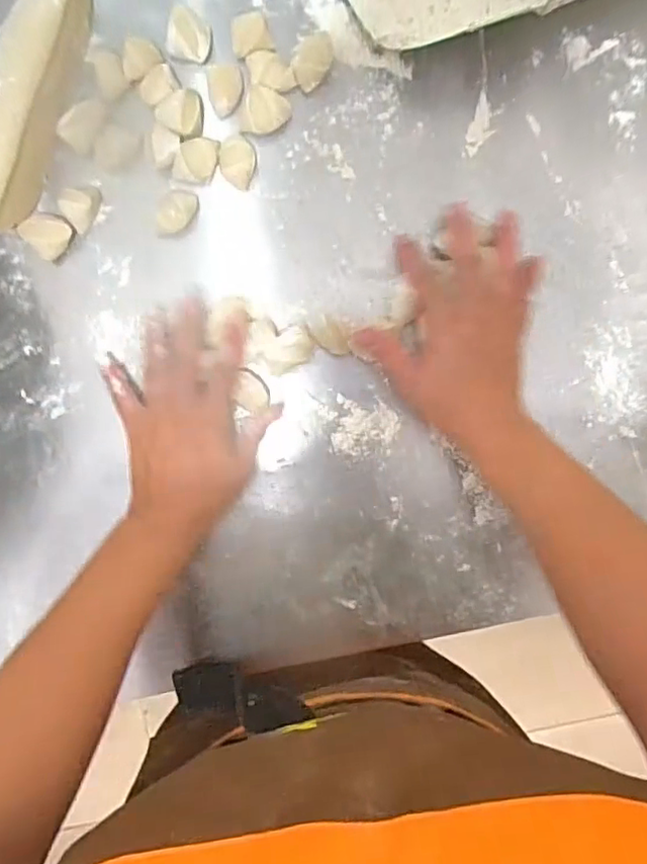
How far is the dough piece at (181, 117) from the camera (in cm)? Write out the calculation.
Edges: (182, 88), (182, 139)
Physical span: about 3.7 cm
Apparent span = 139 - 88 = 51 px
Focal length: about 590 px
Distance = focal length * physical span / apparent span = 590 * 3.7 / 51 = 42.8 cm
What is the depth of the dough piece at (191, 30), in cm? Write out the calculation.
Edges: (188, 7), (188, 62)
Physical span: about 4.0 cm
Apparent span = 62 - 7 = 55 px
Distance = focal length * physical span / apparent span = 590 * 4.0 / 55 = 42.9 cm
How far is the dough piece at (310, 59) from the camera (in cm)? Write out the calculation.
Edges: (312, 33), (312, 91)
Physical span: about 4.2 cm
Apparent span = 91 - 33 = 58 px
Distance = focal length * physical span / apparent span = 590 * 4.2 / 58 = 42.7 cm
